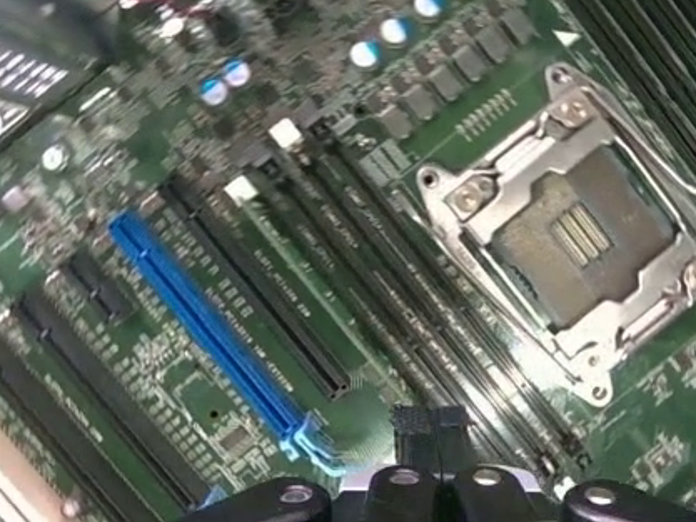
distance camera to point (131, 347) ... 229 mm.
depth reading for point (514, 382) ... 222 mm.
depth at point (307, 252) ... 222 mm.
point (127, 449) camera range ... 231 mm.
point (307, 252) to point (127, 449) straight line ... 90 mm.
